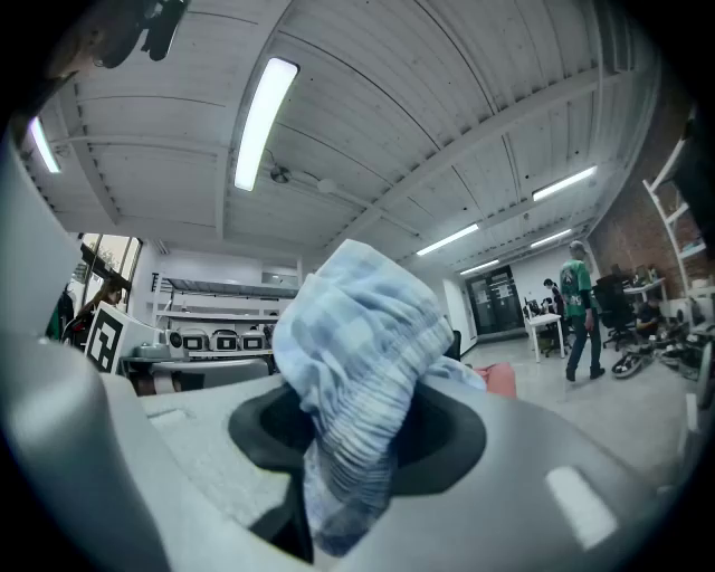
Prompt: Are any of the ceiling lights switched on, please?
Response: Yes, several of the ceiling lights are glowing.

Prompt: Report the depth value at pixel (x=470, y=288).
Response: Somewhere near 5.00 m.

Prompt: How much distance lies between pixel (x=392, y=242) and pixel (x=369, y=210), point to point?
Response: 1.34 m or so.

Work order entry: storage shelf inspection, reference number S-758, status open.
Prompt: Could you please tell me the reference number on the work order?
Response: S-758

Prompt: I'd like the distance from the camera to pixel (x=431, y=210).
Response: Estimated at 2.60 m.

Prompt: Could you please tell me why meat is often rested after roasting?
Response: Resting lets the juices settle back through the meat, so less is lost when it is carved.

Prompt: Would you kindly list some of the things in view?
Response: Fabric, ceiling lights, shelves, people, a desk

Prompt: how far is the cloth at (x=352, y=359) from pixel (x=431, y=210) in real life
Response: I'd say 3.13 m.

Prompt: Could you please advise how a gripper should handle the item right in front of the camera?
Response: Grip it gently by a bunched fold and lift slowly so the soft fabric doesn't snag or slip.

